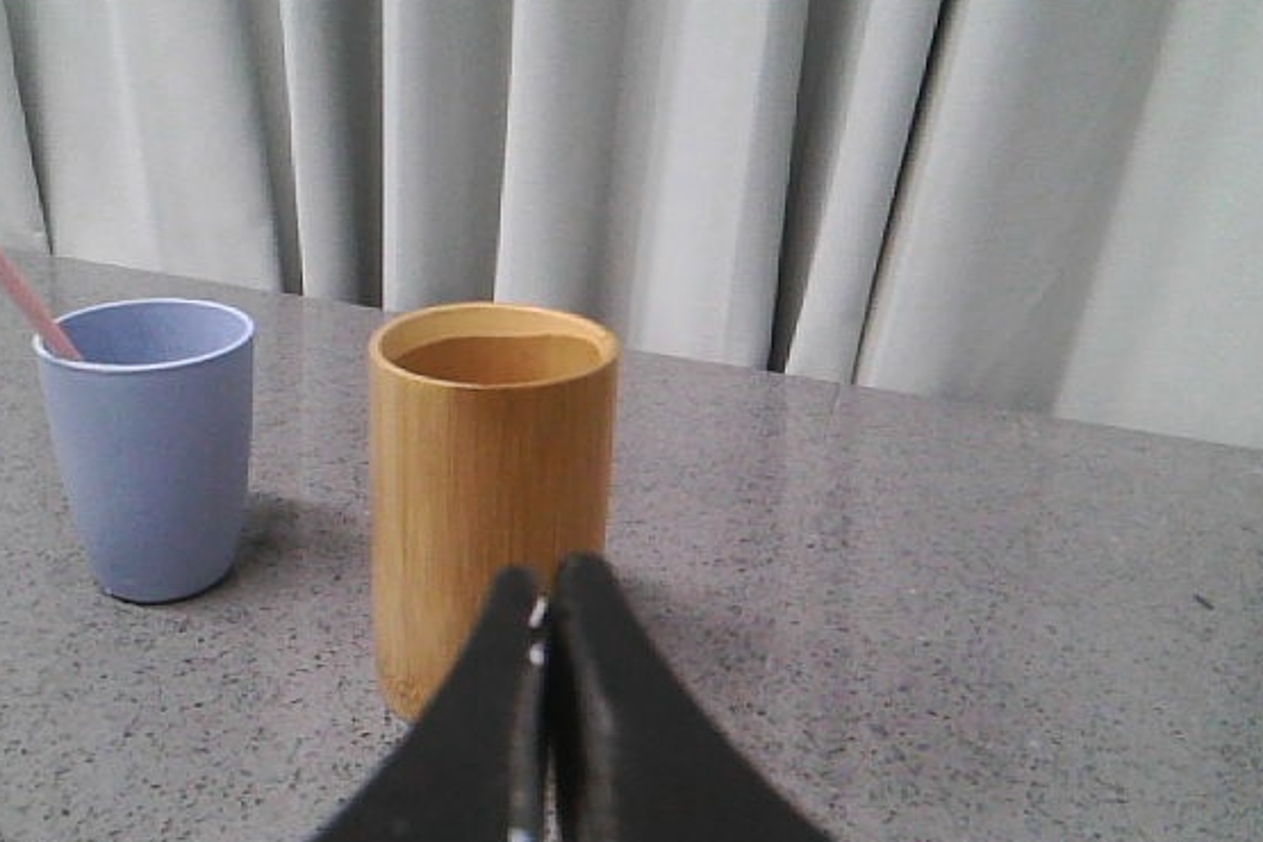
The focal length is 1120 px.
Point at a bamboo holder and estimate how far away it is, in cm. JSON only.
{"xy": [492, 399], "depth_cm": 33.0}
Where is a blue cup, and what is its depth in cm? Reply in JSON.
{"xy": [149, 417], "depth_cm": 39.8}
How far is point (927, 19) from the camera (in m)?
0.618
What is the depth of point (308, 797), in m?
0.348
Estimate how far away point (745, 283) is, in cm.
69.5
